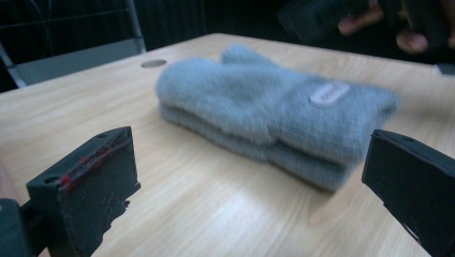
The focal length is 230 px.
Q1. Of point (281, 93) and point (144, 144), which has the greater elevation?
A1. point (281, 93)

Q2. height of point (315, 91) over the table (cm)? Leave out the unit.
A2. 6.2

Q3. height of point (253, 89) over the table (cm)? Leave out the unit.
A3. 5.8

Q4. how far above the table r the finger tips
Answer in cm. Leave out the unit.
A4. 6.8

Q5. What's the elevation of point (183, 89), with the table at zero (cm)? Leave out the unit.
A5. 4.9

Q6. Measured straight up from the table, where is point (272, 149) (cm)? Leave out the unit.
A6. 1.7

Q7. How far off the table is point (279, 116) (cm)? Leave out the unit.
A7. 4.8

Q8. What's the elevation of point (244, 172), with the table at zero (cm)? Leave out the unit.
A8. 0.0

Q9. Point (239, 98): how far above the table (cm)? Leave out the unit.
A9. 5.0

